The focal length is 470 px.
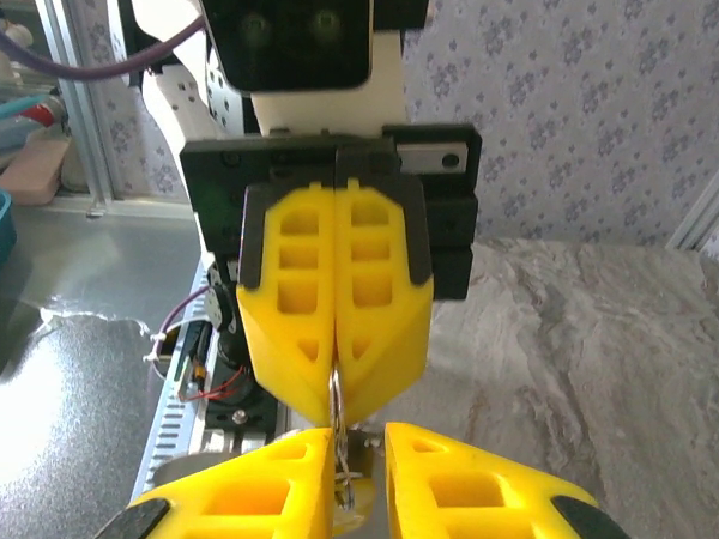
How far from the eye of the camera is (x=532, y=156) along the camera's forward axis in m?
0.751

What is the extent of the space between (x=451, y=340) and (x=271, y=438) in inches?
9.89

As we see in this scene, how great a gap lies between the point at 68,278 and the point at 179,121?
28.8 cm

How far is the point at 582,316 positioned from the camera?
652 millimetres

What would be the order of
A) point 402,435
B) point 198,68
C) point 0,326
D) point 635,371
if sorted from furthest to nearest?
point 635,371
point 0,326
point 198,68
point 402,435

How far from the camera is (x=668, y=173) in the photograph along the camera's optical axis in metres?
0.792

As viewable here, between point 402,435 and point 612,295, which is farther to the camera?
point 612,295

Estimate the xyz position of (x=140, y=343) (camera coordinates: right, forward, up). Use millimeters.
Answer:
(-246, 522, -83)

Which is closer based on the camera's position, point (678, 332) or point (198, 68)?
point (198, 68)

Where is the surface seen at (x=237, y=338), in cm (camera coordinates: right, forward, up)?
(-11.4, 43.6, -6.4)

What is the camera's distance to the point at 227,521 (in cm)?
6.0

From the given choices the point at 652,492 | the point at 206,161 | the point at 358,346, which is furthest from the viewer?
the point at 652,492

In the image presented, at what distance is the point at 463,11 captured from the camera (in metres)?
0.606

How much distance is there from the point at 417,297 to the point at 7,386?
0.516m

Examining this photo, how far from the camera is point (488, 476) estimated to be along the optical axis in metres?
0.071

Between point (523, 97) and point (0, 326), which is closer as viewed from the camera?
point (0, 326)

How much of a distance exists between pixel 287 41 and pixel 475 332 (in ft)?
1.730

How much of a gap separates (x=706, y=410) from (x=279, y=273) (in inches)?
24.88

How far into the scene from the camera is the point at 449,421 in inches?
19.60

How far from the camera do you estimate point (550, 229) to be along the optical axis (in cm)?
85.1

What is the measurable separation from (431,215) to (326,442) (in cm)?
10.5

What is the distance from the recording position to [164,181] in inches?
28.88

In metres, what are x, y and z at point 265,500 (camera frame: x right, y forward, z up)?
(-0.015, 0.071, -0.036)
